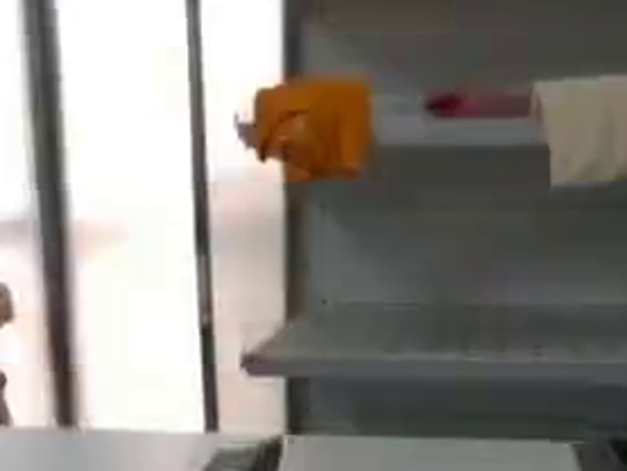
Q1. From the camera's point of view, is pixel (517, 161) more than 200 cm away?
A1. No

